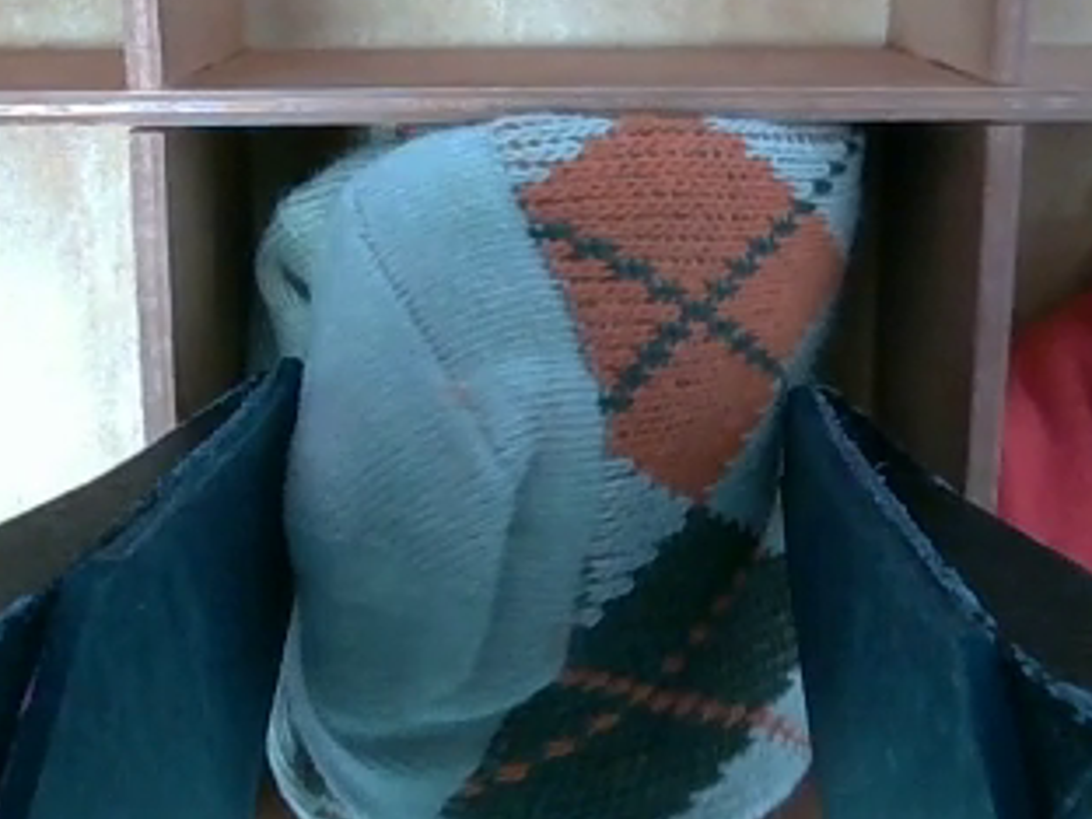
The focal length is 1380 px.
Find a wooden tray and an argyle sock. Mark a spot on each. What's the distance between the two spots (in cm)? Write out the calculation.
Wooden tray: at (540, 82), depth: about 12.8 cm
Argyle sock: at (607, 309), depth: about 12.1 cm
Gap across the image: about 2.2 cm
Depth gap = 12.8 - 12.1 = 0.7 cm
Distance = sqrt(gap across the image^2 + depth gap^2) = sqrt(2.2^2 + 0.7^2) = 2.3 cm
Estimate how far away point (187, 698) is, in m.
0.104
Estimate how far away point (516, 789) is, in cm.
12.7
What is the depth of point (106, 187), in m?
0.178
